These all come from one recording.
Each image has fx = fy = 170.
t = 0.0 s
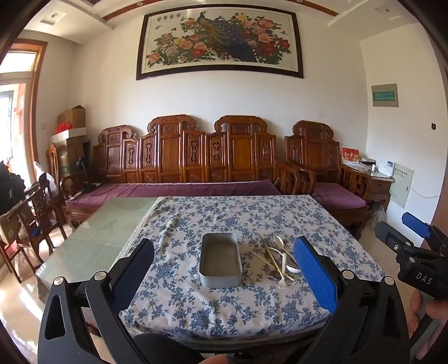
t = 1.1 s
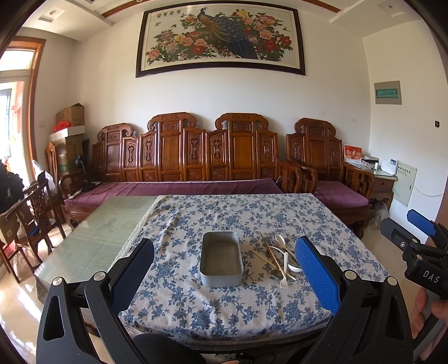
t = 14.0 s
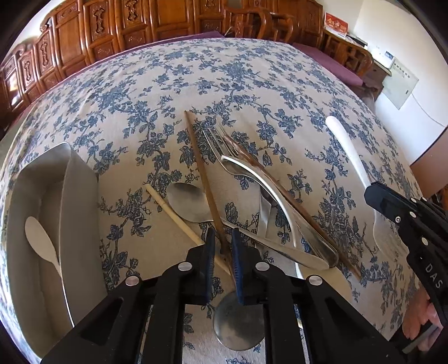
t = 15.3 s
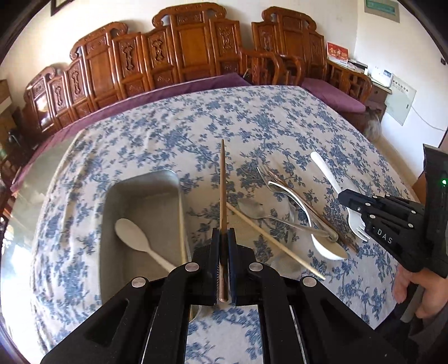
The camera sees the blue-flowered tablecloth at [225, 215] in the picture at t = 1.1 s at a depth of 3 feet.
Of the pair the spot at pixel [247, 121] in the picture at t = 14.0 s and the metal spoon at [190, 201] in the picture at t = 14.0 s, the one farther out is the spot at pixel [247, 121] in the picture at t = 14.0 s.
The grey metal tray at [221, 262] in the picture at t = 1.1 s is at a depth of 2 feet.
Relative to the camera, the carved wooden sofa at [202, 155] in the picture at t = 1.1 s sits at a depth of 6 feet.
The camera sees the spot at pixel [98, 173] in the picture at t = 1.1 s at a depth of 6 feet.
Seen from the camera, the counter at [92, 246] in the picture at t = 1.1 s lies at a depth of 2 feet.
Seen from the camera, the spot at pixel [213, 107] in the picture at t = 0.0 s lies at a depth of 5 feet.
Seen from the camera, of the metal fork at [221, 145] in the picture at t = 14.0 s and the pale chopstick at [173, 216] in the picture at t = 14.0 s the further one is the metal fork.
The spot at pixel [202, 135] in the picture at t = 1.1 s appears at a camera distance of 5 feet.
